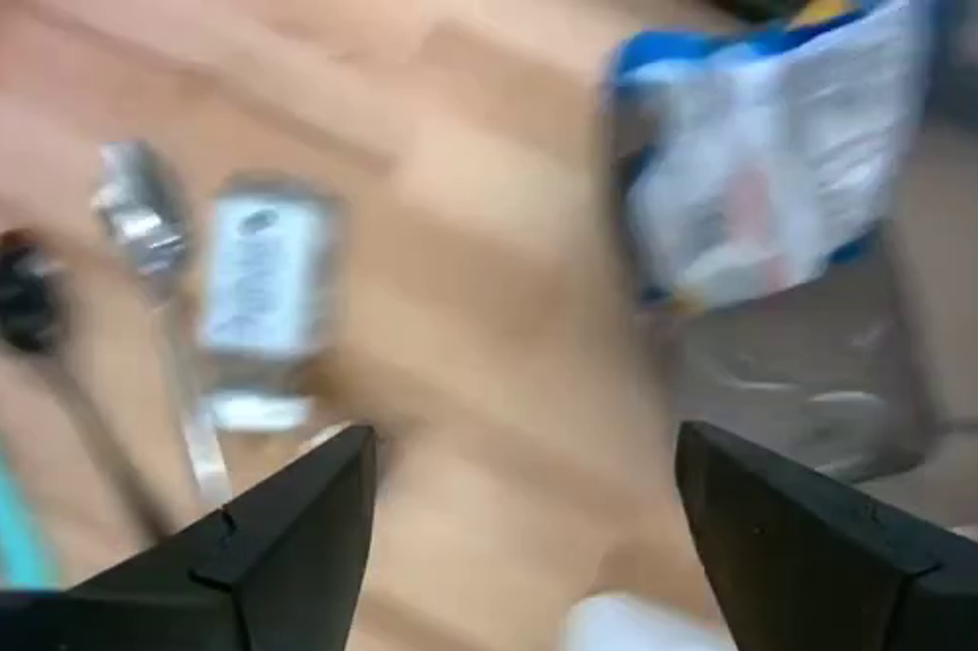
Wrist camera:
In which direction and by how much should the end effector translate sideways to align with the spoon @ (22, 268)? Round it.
24 centimetres to the left.
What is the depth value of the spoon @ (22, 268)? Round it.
It's about 31 centimetres away.
